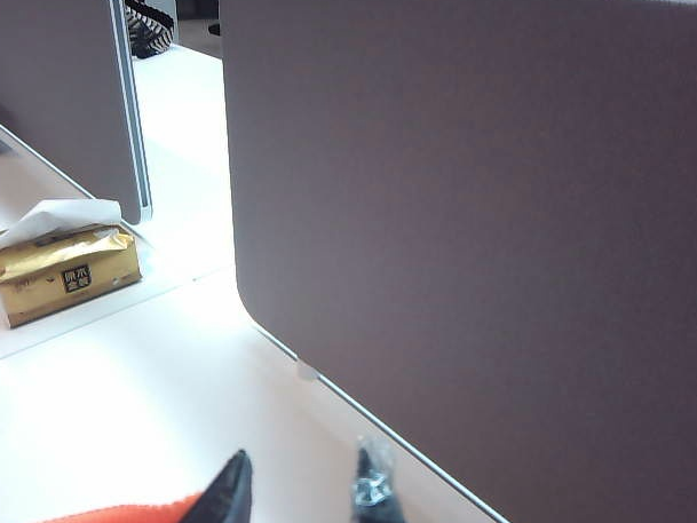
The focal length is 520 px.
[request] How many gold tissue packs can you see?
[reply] Just one.
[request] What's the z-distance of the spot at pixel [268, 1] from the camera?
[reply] Estimated at 342mm.
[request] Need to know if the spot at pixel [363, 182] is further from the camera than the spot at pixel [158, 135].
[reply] no
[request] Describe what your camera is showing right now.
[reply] A white desk with dark grey-brown divider panels, a gold pack of tissues on the left, and dark gripper fingertips with a bit of something orange at the bottom edge.
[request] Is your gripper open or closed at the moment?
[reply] It's open.
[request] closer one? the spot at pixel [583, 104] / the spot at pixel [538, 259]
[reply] The spot at pixel [583, 104] is closer.
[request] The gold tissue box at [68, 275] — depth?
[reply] Roughly 533mm.
